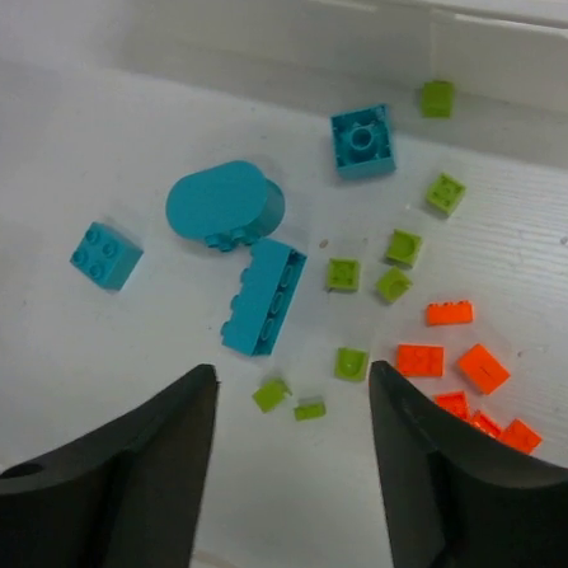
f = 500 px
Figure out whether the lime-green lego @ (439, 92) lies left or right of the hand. right
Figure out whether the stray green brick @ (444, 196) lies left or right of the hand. right
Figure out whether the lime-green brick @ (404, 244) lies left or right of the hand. right
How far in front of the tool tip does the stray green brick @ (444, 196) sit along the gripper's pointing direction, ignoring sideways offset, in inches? approx. 5 in
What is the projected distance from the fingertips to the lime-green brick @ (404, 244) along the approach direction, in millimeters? approx. 122 mm
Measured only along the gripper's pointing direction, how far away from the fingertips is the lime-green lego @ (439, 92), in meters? approx. 0.18 m
